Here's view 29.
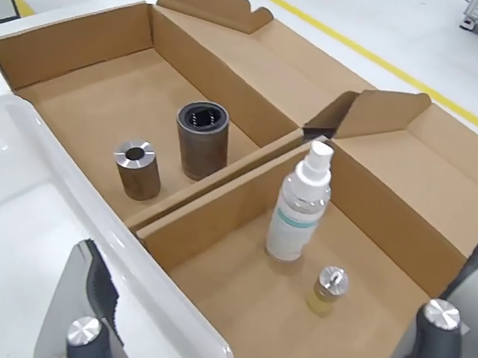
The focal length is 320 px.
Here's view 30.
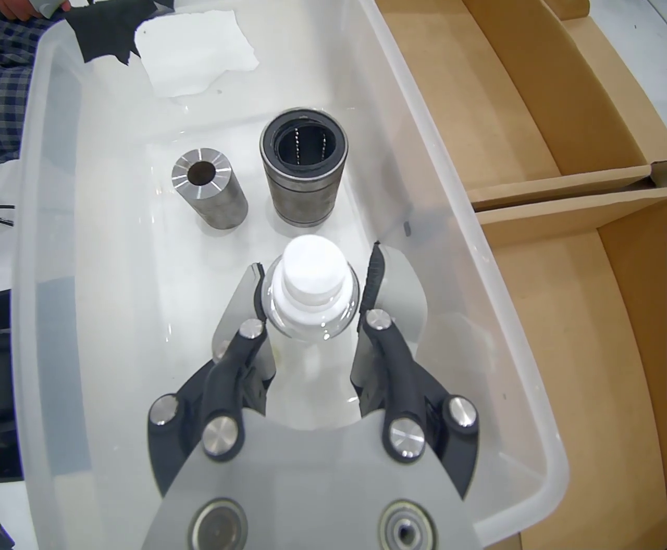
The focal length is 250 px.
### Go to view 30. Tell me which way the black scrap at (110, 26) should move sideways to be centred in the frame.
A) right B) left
A

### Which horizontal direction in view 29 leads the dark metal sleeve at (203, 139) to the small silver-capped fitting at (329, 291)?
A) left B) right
B

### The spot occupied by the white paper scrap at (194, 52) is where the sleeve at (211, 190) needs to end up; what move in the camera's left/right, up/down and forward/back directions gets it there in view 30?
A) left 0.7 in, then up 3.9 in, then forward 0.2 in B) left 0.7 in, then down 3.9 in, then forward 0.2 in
A

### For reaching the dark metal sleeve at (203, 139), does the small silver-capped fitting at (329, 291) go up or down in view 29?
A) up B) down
A

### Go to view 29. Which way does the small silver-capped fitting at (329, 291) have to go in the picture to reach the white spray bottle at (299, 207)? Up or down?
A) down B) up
B

